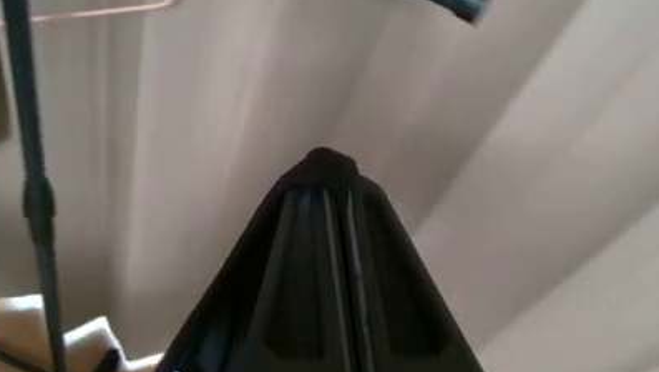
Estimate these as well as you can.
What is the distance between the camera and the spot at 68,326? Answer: Roughly 123.7 centimetres.
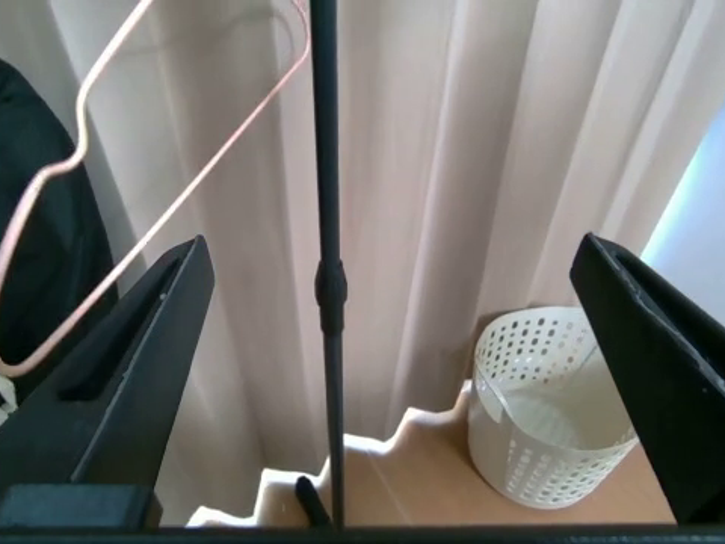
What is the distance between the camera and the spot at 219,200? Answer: Roughly 67.4 centimetres.
